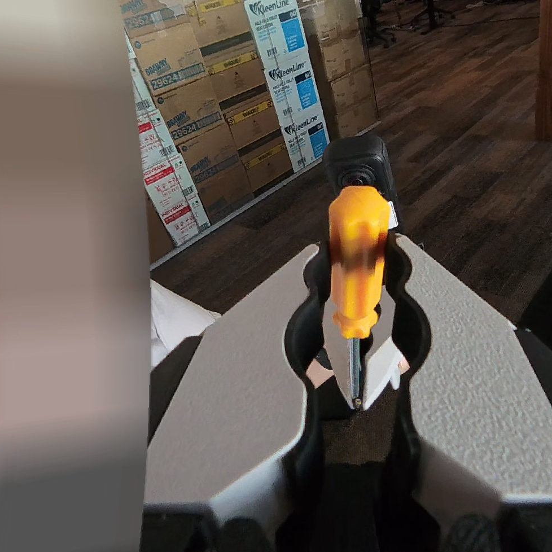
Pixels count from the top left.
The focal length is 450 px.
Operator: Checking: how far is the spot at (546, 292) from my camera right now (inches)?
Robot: Approx. 23.0 in.
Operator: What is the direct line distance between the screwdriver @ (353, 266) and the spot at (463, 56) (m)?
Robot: Approx. 5.475 m.
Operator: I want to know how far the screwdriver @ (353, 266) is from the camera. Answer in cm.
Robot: Approx. 13.7 cm.
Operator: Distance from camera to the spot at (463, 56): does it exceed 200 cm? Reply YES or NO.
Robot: YES.
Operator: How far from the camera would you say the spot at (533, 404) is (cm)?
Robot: Approx. 7.1 cm.
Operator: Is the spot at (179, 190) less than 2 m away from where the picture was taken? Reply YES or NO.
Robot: NO.
